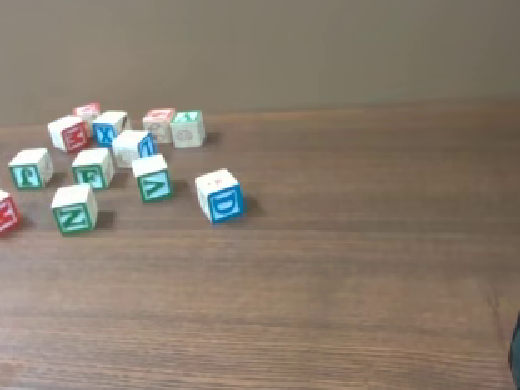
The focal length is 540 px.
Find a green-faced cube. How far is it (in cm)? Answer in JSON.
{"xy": [92, 165], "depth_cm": 52.2}
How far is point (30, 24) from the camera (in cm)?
65.8
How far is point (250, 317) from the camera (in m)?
0.354
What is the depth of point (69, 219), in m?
0.463
